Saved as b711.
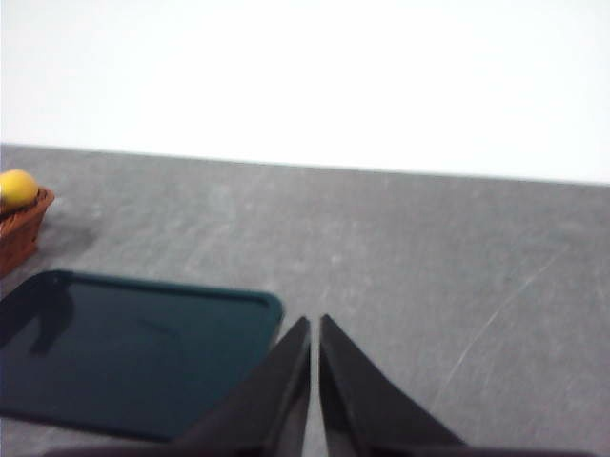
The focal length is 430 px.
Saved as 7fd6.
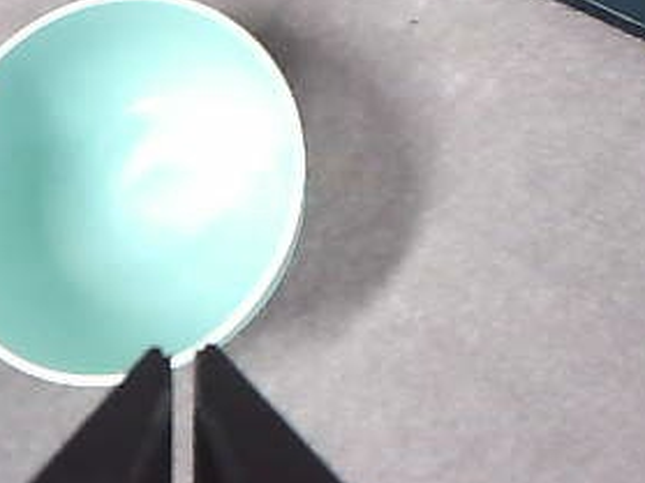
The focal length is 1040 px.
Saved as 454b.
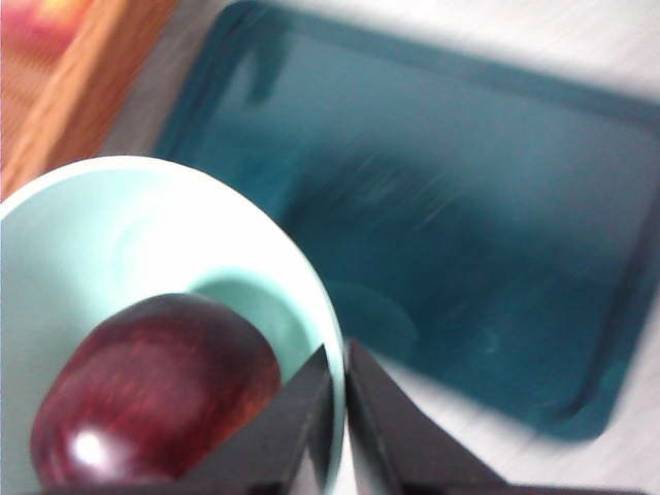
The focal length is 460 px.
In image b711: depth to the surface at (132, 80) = 70 cm
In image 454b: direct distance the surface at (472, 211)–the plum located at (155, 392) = 17 cm
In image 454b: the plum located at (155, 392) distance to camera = 11 cm
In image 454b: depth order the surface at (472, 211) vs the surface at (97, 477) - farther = The surface at (472, 211)
